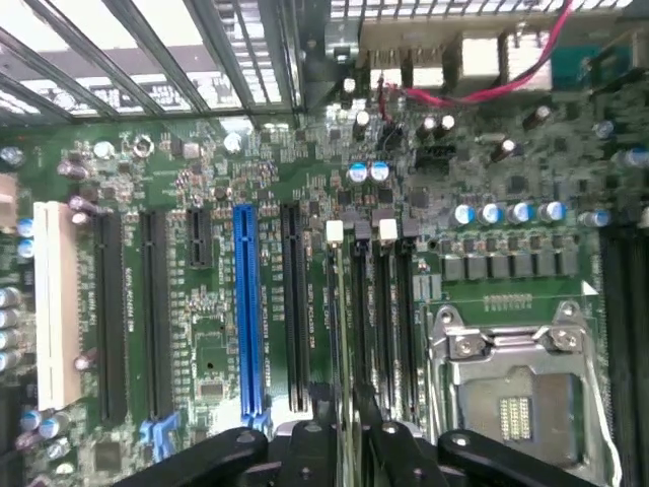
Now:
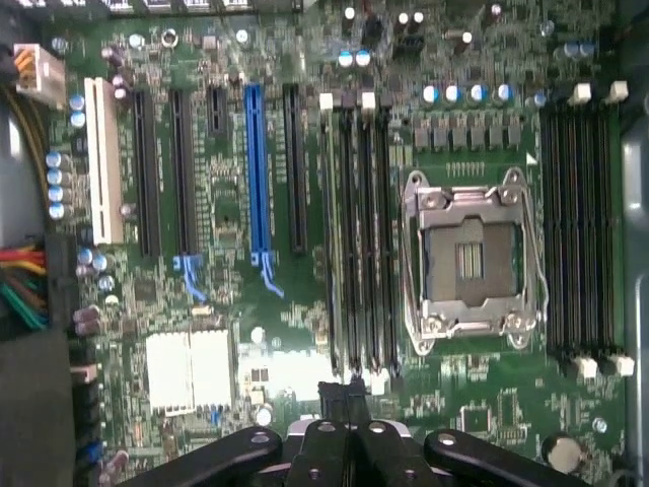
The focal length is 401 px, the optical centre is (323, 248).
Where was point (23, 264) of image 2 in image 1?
out of view
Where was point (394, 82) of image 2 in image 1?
[418, 197]
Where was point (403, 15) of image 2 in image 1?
[429, 120]
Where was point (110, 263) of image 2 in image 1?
[63, 424]
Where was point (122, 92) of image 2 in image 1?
[81, 217]
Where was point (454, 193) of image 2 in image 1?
[496, 336]
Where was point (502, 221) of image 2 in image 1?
[557, 373]
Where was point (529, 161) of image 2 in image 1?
[588, 292]
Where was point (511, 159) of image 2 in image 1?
[565, 290]
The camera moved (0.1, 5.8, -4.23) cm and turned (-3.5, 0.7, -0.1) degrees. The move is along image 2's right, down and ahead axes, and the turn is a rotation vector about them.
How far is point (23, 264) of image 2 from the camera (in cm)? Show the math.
Match in image 1: out of view, so can't triangulate
Estimated depth ≈ 18.7 cm
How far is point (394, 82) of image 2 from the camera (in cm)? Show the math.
Match in image 1: (418, 197)
Lens distortion: small
Without the rotation = (418, 197) rotated by (3.5, -0.7, 0.1) degrees = (414, 172)
Parallax in y = 172 - 82 = 90 px
Pixels from centre = 172 - 248 = -76 px
Depth = (focal length · move down - pixels from centre · move ahead) / parallax = (401 · 5.8 - (-76) · (-4.23)) / 90 = (2325.8 - 321.48) / 90 = 2004.32 / 90 = 22.3 cm
